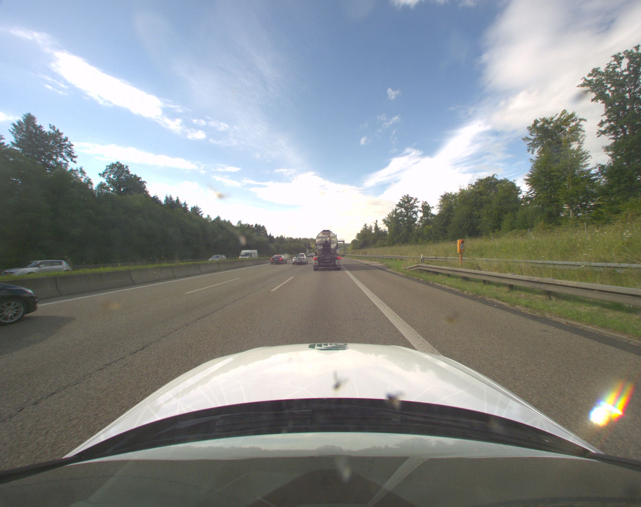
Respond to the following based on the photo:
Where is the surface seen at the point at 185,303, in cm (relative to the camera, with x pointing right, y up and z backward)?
(-450, -164, -771)

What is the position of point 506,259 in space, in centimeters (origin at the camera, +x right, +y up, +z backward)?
(872, -36, -1152)

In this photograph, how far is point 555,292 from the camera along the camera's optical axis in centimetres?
619

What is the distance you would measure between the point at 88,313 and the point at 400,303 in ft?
28.6

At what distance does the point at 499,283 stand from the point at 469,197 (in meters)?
65.3

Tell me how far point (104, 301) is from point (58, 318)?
2.35 m

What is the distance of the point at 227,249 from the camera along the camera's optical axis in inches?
3074

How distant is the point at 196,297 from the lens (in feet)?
28.6

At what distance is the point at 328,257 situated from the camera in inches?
808

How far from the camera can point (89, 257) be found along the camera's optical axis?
3244 centimetres

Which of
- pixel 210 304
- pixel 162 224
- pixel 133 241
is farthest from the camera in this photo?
pixel 162 224

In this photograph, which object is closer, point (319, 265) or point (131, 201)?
point (319, 265)

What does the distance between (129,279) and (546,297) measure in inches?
699

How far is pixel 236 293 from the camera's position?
30.7 feet

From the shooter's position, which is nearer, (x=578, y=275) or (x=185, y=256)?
(x=578, y=275)

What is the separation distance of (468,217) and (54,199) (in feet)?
248

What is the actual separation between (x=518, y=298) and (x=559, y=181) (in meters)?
60.1

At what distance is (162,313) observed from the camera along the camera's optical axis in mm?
6432

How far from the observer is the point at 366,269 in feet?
69.6

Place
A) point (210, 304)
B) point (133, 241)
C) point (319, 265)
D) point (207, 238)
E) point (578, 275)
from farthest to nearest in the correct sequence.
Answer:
point (207, 238), point (133, 241), point (319, 265), point (578, 275), point (210, 304)

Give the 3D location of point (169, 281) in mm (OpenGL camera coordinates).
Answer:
(-9283, -1748, -14266)

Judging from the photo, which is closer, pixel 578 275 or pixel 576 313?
pixel 576 313

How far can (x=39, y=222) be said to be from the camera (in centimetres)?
2623
